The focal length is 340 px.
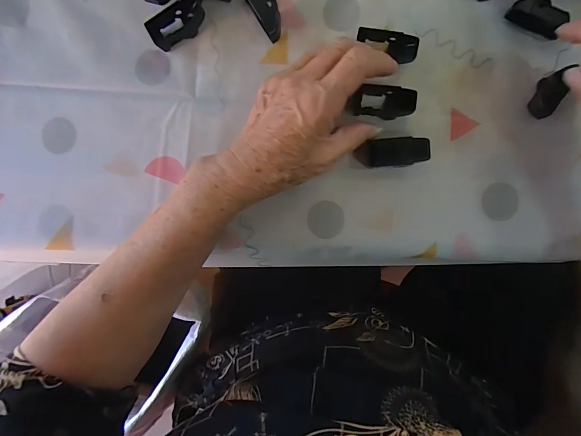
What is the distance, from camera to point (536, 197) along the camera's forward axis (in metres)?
0.268

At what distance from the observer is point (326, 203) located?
289 mm

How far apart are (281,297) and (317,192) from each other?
161 mm

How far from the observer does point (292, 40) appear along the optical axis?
0.295m

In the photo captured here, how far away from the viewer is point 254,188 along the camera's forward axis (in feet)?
0.820

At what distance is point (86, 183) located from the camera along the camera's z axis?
314 mm

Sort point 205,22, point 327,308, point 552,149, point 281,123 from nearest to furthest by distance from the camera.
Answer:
point 281,123 < point 552,149 < point 205,22 < point 327,308

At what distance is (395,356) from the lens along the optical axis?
12.12 inches

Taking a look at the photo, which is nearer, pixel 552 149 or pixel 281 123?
pixel 281 123

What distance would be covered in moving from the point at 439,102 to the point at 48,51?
0.342 m

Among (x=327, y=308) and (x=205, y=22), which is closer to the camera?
(x=205, y=22)

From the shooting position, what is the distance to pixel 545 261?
27.6 centimetres

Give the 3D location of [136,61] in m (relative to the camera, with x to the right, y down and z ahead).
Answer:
(-0.135, -0.139, 0.310)

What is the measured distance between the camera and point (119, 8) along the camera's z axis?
1.031 ft

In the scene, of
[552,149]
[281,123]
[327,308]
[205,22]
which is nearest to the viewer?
[281,123]

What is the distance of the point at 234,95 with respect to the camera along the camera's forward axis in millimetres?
300

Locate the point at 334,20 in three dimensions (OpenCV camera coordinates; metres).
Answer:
(0.038, -0.172, 0.288)

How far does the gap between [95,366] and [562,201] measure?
0.385m

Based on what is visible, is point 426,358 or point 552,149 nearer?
point 552,149

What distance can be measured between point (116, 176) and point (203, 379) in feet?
0.749

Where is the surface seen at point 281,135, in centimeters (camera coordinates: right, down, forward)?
(-0.6, -5.8, 23.6)

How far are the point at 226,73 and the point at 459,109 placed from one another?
20.4 cm

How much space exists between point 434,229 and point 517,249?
0.245ft
